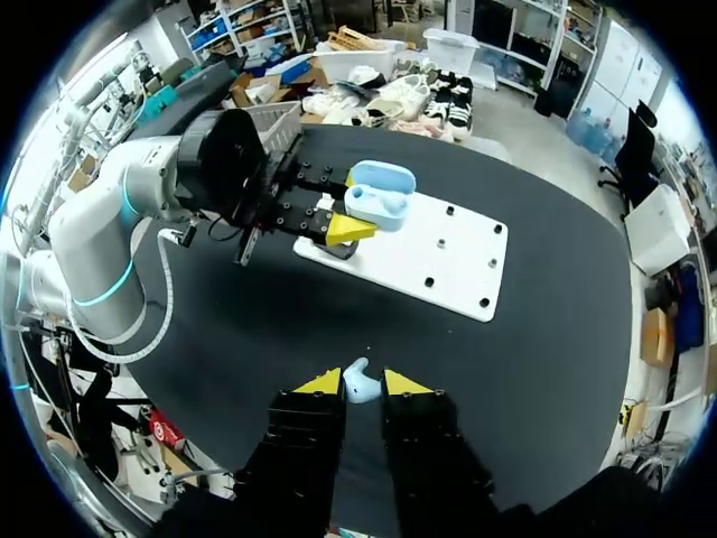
**Question:** How far back from the lens is the point at [260, 291]? In centimetres, please. Number only.
**Answer:** 33.1

**Question:** Tell me the distance from the camera to the small light blue earbud near [360, 389]. In centimetres, please. Number only.
**Answer:** 9.1

**Question:** For this image, is the camera closer to the point at [333, 179] or not, when compared with the point at [521, 270]? (Y/N)
**Answer:** Y

**Question:** How far do you reckon the small light blue earbud near [360, 389] is from the point at [536, 221]? In centimetres, please. Number only.
**Answer:** 41.4

